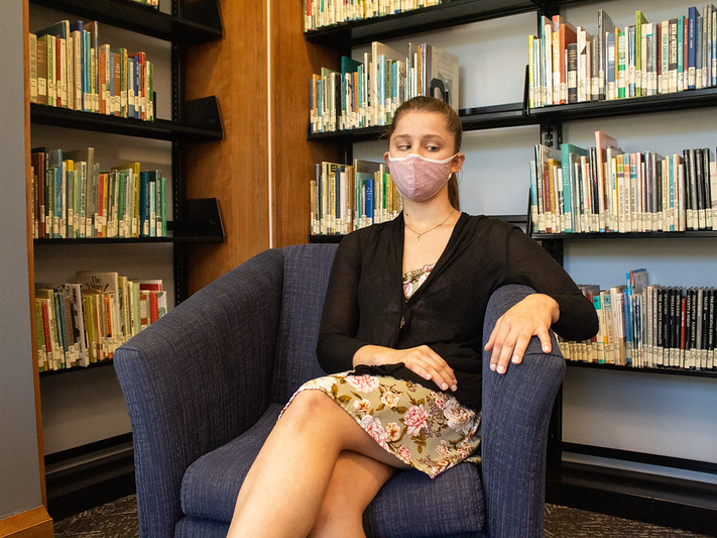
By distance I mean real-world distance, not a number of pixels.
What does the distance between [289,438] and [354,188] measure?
1.77 m

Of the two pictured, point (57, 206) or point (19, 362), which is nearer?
point (19, 362)

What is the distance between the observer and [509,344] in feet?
4.08

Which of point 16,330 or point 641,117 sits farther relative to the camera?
point 641,117

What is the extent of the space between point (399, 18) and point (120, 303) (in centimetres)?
160

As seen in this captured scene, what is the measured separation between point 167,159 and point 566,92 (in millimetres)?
1728

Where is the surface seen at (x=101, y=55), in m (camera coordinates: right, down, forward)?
(-0.95, -0.79, 2.43)

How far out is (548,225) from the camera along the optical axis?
239 cm

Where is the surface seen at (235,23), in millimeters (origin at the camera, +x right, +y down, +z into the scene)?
(-526, -1048, 2838)

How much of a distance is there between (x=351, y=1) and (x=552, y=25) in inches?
34.6

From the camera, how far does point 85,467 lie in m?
2.49

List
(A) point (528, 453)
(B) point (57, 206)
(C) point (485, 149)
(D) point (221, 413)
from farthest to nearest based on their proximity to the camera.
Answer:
(C) point (485, 149)
(B) point (57, 206)
(D) point (221, 413)
(A) point (528, 453)

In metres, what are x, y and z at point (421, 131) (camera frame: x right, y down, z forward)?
(0.16, -0.35, 1.73)

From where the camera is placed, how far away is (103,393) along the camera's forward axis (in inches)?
109

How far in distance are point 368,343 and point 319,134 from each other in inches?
61.8

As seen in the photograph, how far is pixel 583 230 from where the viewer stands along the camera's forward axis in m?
2.34

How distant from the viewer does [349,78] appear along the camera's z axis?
2.83 metres

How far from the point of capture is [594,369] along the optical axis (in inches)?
102

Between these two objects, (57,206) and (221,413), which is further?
(57,206)

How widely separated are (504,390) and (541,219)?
129 cm

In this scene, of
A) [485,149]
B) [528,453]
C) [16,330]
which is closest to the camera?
[528,453]

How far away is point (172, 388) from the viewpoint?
139 centimetres

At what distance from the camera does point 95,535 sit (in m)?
2.10
